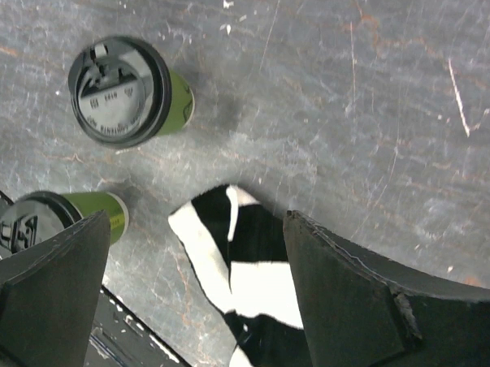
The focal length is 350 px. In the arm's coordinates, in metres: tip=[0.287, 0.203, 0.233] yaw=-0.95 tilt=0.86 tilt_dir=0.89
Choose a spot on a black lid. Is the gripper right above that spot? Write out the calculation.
Black lid: at (119, 77)
Going straight down, the gripper lands at: (263, 180)
Offset right in the image ≈ -0.097 m
Offset up in the image ≈ 0.086 m
Image right, in the arm's axes = (cos(yaw), sin(yaw)) = (cos(-0.95), sin(-0.95)) = (0.582, -0.813)
Image up, in the arm's axes = (-sin(yaw), cos(yaw)) = (0.813, 0.582)
Move = offset right × image right + offset up × image up = -0.097 × (0.582, -0.813) + 0.086 × (0.813, 0.582) = (0.013, 0.129) m
New position = tip + move = (0.287, 0.203) + (0.013, 0.129) = (0.300, 0.332) m
Distance to move = √(0.013² + 0.129²) = 0.130 m
Lined up (within 0.02 m)? 0.130 ≥ 0.02, so no
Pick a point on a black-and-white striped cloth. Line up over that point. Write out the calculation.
Black-and-white striped cloth: at (228, 231)
Going straight down, the gripper lands at: (263, 180)
Offset right in the image ≈ -0.029 m
Offset up in the image ≈ -0.048 m
Image right, in the arm's axes = (cos(yaw), sin(yaw)) = (cos(-0.95), sin(-0.95)) = (0.582, -0.813)
Image up, in the arm's axes = (-sin(yaw), cos(yaw)) = (0.813, 0.582)
Move = offset right × image right + offset up × image up = -0.029 × (0.582, -0.813) + (-0.048) × (0.813, 0.582) = (-0.056, -0.004) m
New position = tip + move = (0.287, 0.203) + (-0.056, -0.004) = (0.231, 0.199) m
Distance to move = √((-0.056)² + (-0.004)²) = 0.056 m
Lined up to begin with (within 0.02 m)? 0.056 ≥ 0.02, so no
